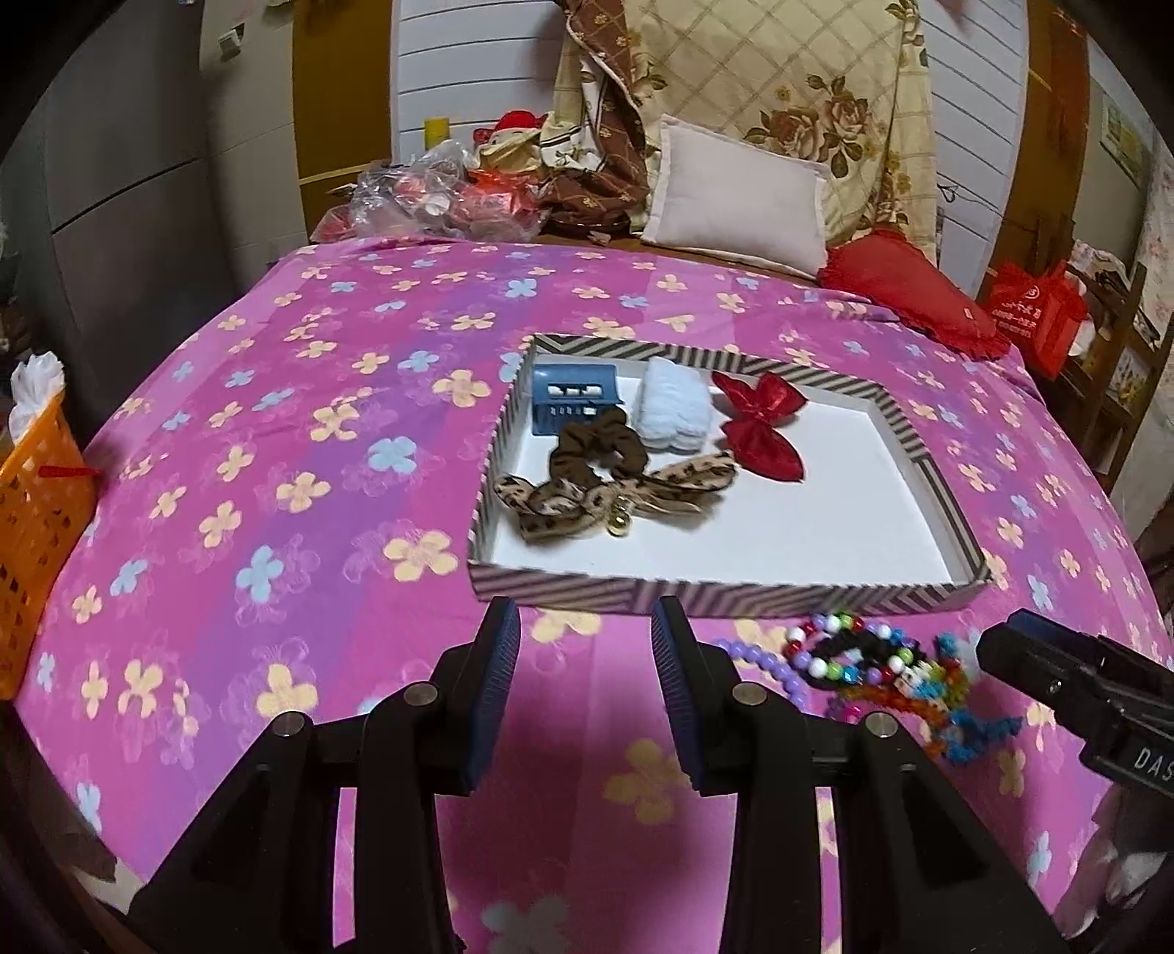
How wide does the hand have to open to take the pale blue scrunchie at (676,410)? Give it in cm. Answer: 5.3 centimetres
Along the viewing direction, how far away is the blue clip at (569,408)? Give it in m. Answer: 0.304 metres
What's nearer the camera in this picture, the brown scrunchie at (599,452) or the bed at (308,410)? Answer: the brown scrunchie
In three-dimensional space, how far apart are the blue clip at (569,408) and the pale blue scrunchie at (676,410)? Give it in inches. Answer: 2.9 inches
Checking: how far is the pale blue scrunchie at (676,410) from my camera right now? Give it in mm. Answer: 294 millimetres
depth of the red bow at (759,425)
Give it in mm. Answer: 315 millimetres
